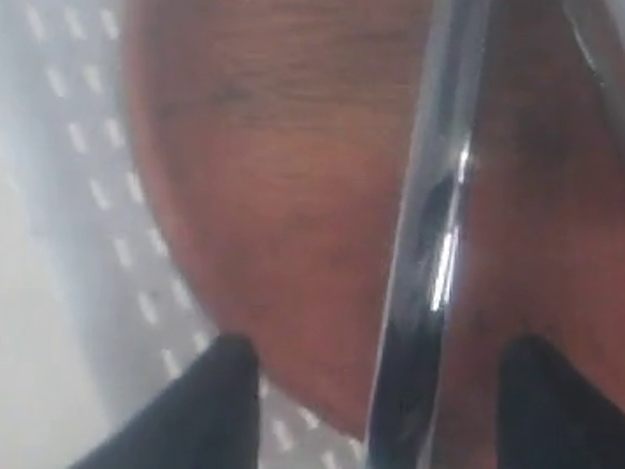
- distance camera to the knife at (432, 259): 13.8 cm
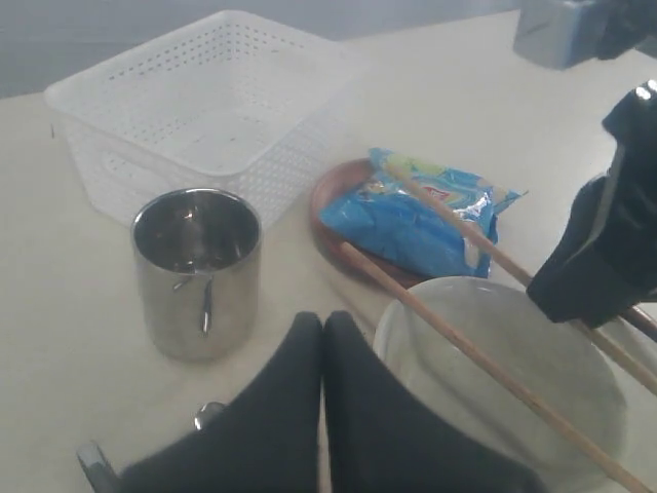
- distance camera to the basket at (114, 175): 34.3 cm
